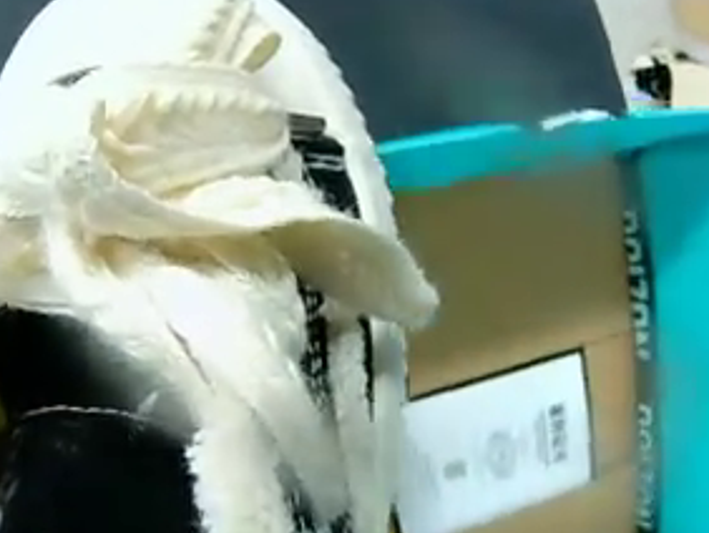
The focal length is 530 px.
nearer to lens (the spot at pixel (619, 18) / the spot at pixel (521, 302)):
the spot at pixel (521, 302)
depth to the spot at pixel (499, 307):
0.359 metres
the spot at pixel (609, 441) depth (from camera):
0.376 metres
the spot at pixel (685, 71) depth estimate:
1.106 metres
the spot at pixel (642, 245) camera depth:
0.352 metres
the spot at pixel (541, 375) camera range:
0.366 metres
